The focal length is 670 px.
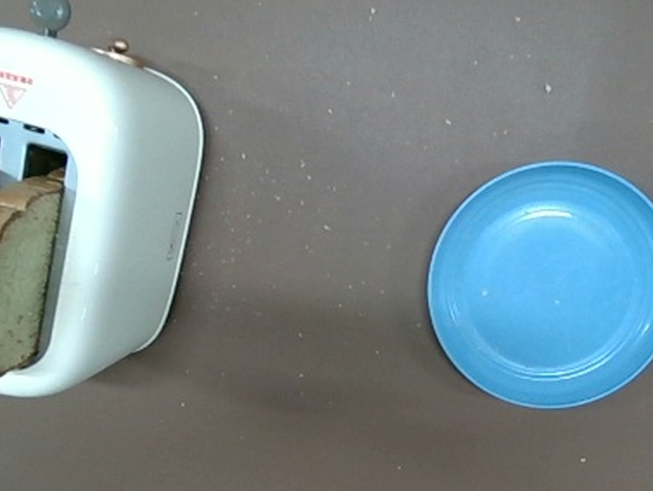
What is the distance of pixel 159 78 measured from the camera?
516mm

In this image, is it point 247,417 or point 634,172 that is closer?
point 634,172

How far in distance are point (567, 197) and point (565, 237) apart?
0.103 ft

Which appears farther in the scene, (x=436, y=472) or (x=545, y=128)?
(x=436, y=472)

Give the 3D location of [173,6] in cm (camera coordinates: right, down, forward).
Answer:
(-11.8, -18.4, 55.1)

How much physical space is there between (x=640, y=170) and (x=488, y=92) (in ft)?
0.444

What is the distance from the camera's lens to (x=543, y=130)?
0.527 m

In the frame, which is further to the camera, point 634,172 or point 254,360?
point 254,360

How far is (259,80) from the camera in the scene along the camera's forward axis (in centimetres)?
54.9

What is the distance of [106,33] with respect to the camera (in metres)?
0.559

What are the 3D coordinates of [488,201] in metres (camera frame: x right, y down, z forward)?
(0.127, -0.034, 0.526)

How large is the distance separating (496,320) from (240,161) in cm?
24.5

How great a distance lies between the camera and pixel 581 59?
518 mm

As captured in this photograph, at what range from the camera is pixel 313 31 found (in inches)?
21.25

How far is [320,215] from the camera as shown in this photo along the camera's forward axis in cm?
55.4

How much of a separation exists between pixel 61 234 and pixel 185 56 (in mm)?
204

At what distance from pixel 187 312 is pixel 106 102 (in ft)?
0.721

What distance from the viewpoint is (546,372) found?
1.755 feet

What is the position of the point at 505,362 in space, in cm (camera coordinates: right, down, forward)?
(14.8, 9.6, 53.9)

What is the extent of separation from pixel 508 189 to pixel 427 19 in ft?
0.472

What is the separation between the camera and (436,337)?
0.553 m
